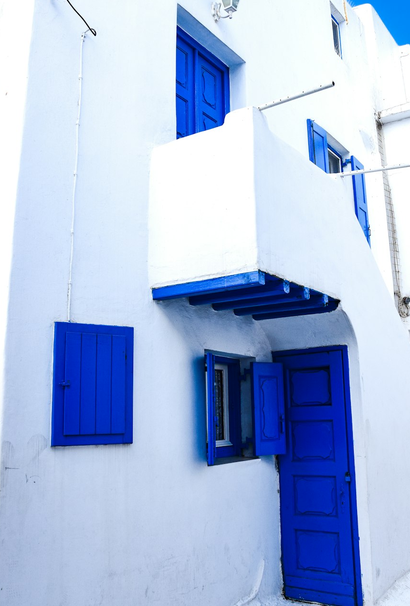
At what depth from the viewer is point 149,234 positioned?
16.4ft

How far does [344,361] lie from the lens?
237 inches

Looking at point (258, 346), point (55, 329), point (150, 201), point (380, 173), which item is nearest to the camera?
point (55, 329)

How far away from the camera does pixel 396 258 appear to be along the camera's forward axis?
34.4 feet

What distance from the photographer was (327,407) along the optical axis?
6072mm

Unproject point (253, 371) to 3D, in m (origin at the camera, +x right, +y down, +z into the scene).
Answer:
(0.48, 0.69, 5.87)

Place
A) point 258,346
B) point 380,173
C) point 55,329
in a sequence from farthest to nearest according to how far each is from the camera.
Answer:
point 380,173, point 258,346, point 55,329

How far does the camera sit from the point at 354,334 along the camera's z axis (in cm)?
594

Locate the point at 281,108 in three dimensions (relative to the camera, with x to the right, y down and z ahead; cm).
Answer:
(97, -245, 734)

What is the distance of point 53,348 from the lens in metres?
4.08

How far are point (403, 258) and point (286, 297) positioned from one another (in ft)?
20.1

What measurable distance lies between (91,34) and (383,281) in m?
4.22

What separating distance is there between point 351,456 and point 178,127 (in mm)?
3719

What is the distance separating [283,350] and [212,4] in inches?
151

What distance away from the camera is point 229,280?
14.7 ft

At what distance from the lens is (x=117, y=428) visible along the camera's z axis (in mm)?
4356

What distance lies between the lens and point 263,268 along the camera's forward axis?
4413mm

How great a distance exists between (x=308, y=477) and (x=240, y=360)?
1404 millimetres

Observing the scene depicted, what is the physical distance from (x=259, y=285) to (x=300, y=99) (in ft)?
14.6

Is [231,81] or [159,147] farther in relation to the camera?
[231,81]

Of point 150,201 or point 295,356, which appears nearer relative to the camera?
point 150,201

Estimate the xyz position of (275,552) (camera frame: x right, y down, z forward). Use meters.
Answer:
(0.72, 2.54, 5.95)
